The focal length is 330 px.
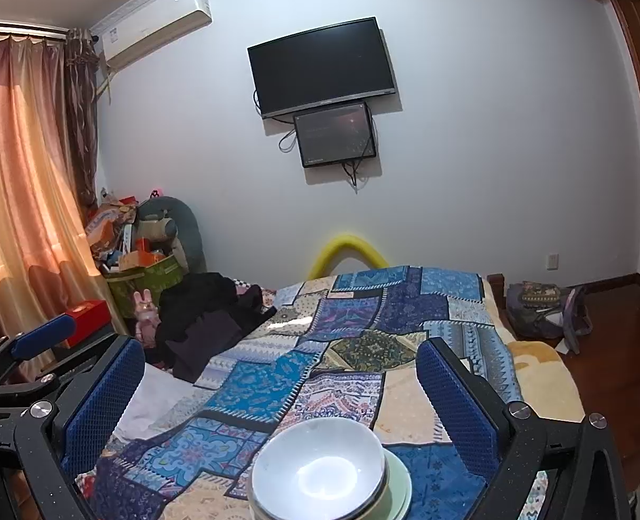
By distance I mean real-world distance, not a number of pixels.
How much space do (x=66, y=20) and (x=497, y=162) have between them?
3020 mm

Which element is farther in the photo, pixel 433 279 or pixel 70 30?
pixel 70 30

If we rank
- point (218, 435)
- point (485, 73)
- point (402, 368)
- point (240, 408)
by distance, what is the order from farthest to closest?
point (485, 73) → point (402, 368) → point (240, 408) → point (218, 435)

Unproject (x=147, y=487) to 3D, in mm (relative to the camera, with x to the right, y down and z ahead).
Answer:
(-245, 350, 353)

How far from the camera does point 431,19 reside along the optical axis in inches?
52.43

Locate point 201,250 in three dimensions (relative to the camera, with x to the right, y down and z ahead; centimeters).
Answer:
(-70.9, -5.4, 187.8)

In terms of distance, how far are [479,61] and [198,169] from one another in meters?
1.775

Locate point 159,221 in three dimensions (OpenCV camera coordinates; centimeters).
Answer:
(-97.2, -23.3, 181.2)

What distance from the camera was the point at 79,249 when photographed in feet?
5.108

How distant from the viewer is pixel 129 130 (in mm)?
1866

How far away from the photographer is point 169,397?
2.584ft

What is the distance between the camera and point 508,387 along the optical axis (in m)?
0.460

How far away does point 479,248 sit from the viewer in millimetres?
1682

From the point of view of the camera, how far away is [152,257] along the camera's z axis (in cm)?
167.4

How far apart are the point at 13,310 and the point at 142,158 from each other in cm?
131.3

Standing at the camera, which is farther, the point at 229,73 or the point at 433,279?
the point at 229,73

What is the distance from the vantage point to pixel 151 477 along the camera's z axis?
0.375 m

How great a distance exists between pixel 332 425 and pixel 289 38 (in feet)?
5.783

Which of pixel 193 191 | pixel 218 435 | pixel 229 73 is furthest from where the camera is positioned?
pixel 193 191

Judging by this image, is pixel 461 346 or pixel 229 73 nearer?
pixel 461 346

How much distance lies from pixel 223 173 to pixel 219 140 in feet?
0.672

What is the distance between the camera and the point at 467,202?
162.1 cm

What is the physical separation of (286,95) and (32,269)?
1.726 m
